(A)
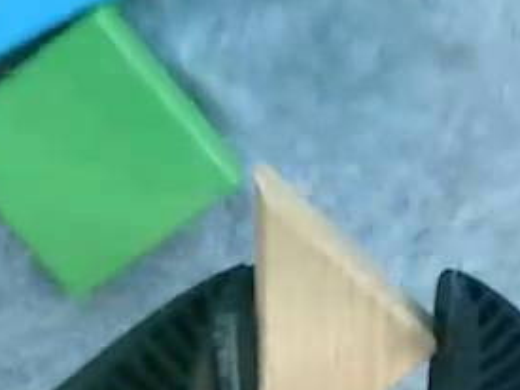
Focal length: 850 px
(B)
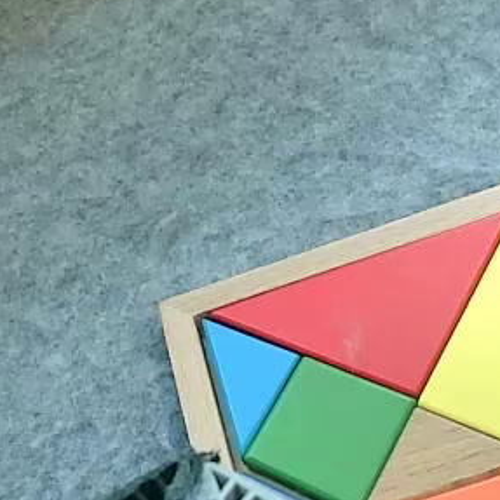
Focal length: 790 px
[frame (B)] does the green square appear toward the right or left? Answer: right
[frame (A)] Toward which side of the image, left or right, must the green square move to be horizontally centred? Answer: right
